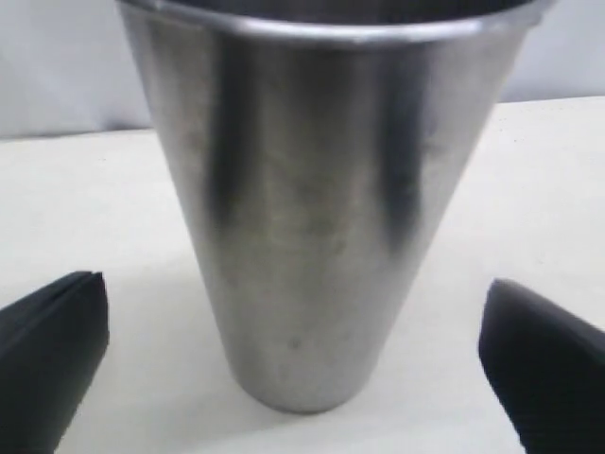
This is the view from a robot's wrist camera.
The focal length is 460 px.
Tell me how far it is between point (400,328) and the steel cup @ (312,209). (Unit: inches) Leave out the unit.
4.8
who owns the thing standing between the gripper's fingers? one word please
unknown
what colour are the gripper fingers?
black or very dark grey
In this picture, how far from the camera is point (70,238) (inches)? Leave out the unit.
9.0
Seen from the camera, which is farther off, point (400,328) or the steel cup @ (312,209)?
point (400,328)
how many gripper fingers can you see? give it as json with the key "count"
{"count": 2}
